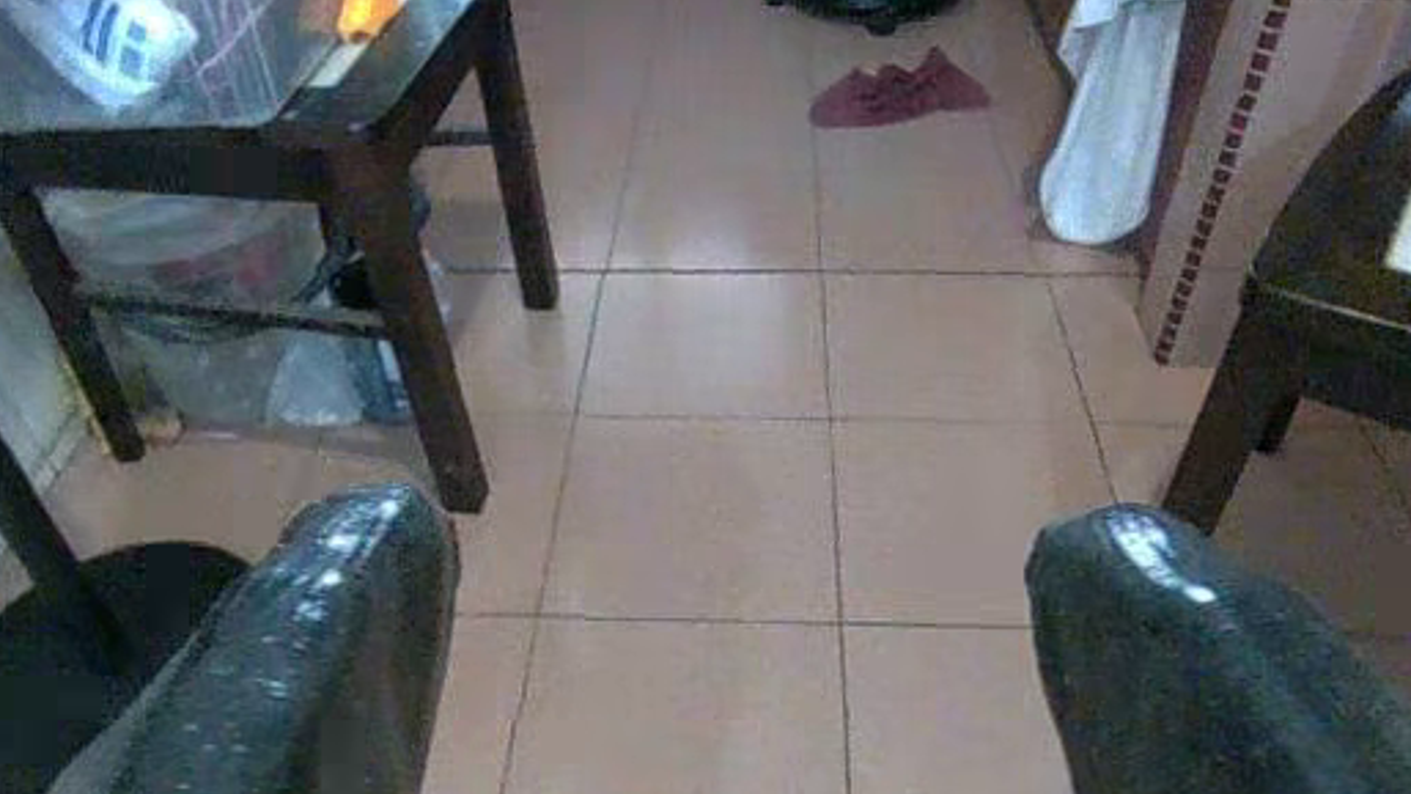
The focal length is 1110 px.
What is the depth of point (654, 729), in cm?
92.3
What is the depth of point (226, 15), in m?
0.77
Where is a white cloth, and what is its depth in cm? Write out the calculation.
Pixel: (1121, 34)
Edge pixels: (1069, 24), (1177, 48)
Size in pixels = sqrt((1177 - 1069)^2 + (48 - 24)^2) = 111 px
Real size: about 11.6 cm
Depth = focal length * real size / size in pixels = 1110 * 11.6 / 111 = 116.0 cm
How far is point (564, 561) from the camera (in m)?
1.05
